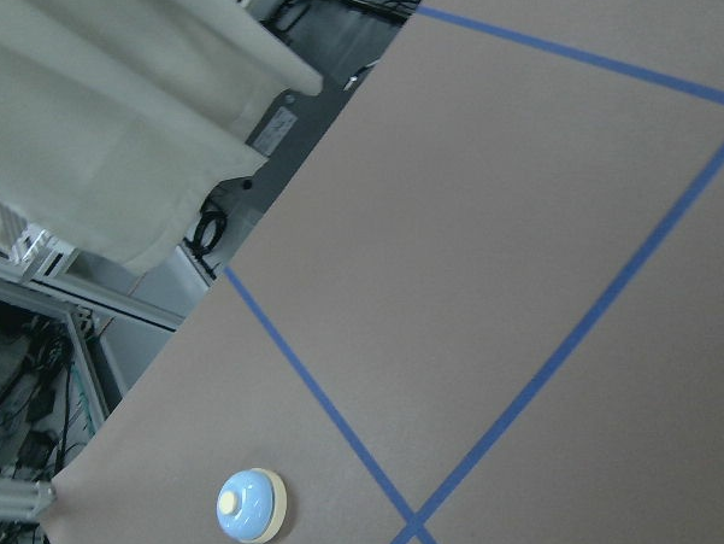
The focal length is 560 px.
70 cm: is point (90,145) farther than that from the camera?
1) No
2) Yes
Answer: 2
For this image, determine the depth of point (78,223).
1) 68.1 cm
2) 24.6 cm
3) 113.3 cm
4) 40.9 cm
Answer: 3
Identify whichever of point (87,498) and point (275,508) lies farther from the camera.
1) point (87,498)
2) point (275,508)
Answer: 1
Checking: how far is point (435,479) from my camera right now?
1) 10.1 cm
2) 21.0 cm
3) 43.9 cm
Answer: 3
